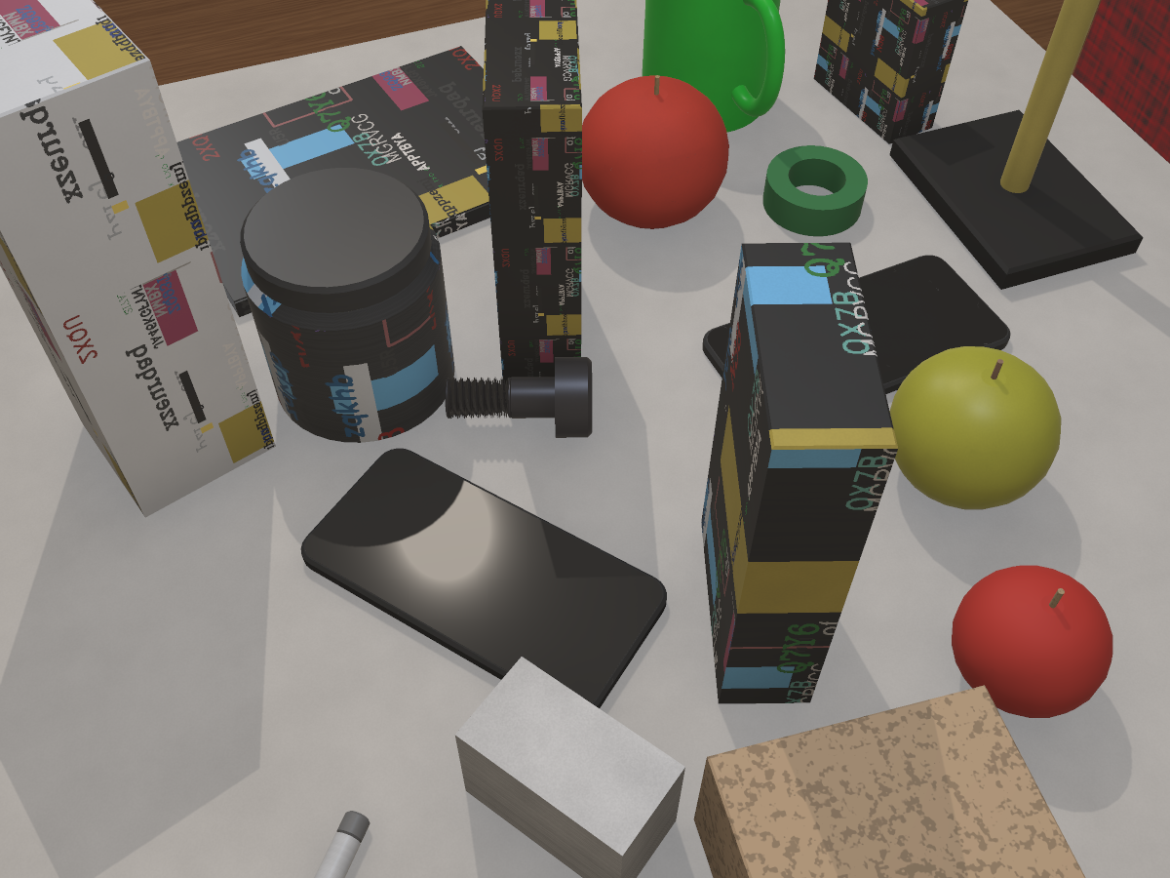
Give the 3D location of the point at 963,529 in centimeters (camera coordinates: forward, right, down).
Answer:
(53.0, 17.1, 4.1)

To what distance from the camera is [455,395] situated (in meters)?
0.545

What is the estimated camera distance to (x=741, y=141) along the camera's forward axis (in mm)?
704

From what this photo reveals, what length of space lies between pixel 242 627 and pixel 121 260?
16.1 cm

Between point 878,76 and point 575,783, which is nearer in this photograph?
point 575,783

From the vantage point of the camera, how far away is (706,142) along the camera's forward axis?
605mm

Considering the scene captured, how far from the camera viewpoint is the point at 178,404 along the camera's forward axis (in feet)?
1.641

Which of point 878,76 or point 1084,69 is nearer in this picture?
point 878,76

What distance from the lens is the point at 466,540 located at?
0.515m

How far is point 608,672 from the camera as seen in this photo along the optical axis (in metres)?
0.476

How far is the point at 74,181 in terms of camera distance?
404 millimetres

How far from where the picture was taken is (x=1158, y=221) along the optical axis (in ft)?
2.168

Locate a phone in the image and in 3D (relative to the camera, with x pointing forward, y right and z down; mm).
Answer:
(485,576), at (504, -43, 59)

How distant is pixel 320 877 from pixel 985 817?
23.3cm

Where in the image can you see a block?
(568, 775)

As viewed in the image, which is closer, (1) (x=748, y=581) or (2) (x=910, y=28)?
(1) (x=748, y=581)

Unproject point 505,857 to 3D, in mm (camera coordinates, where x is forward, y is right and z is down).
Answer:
(438, -30, 156)

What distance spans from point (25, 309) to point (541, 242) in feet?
0.712

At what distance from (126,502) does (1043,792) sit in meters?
0.410
